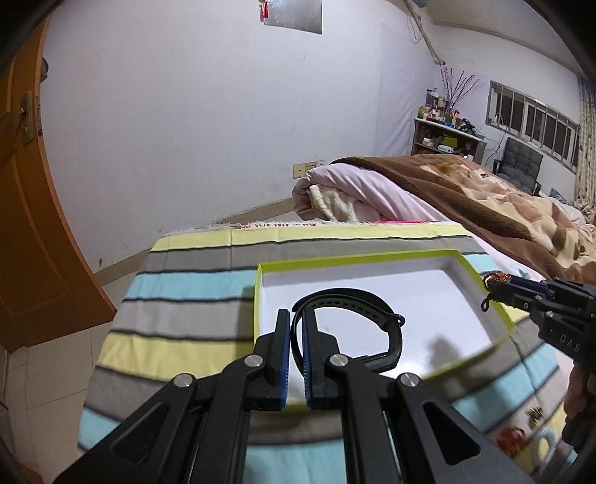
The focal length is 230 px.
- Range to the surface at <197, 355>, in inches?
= 7.5
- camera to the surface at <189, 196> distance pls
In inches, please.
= 41.4
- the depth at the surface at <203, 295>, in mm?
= 250
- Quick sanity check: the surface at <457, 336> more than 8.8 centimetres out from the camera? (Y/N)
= Y
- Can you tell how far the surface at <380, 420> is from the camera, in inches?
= 1.9
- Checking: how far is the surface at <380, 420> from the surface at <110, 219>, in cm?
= 122.9
